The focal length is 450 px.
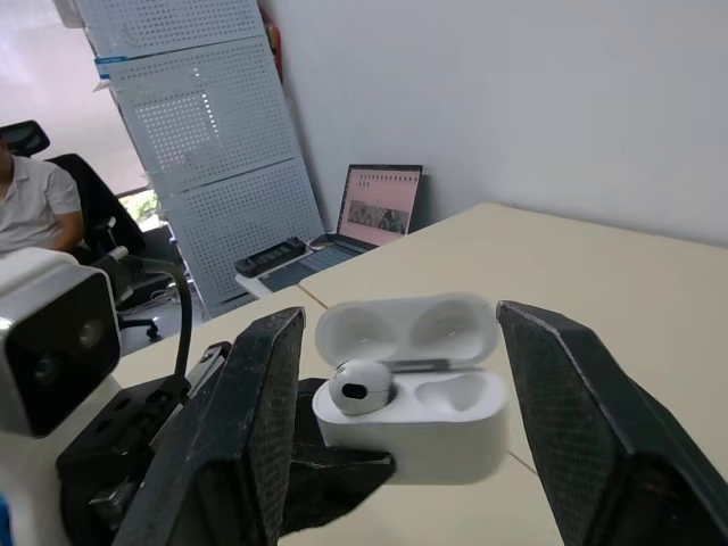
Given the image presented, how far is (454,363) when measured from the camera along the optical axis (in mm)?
128

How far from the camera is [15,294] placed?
4.70 inches

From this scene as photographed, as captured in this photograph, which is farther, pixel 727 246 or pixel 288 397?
pixel 727 246

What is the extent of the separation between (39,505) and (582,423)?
14.9 centimetres

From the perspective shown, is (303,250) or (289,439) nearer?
(289,439)

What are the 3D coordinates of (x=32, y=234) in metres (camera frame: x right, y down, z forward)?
(-1.112, -0.129, 1.459)

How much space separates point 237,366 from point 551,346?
2.09 inches

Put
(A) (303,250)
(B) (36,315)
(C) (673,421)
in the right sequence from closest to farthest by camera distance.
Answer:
(C) (673,421) → (B) (36,315) → (A) (303,250)

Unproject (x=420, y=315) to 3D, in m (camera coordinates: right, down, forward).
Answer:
(0.016, 0.012, 0.127)

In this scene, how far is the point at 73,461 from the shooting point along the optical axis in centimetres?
13.2

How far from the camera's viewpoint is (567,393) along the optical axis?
0.231 feet

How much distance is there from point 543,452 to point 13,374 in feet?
0.408

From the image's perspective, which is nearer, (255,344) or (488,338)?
(255,344)

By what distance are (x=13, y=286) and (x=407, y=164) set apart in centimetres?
95.1

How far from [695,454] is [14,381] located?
0.143 m

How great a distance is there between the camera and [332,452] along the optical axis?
0.124 metres

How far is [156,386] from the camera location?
0.516 ft

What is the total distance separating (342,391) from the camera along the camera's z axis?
122 mm

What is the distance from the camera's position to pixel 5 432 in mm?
120

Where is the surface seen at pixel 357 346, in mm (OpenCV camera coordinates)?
(-2, 22, 136)

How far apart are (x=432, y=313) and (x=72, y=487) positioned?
0.121 metres

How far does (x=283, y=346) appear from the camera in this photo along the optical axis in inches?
3.26

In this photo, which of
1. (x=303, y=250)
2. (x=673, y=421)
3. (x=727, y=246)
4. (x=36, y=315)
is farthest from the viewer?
(x=303, y=250)
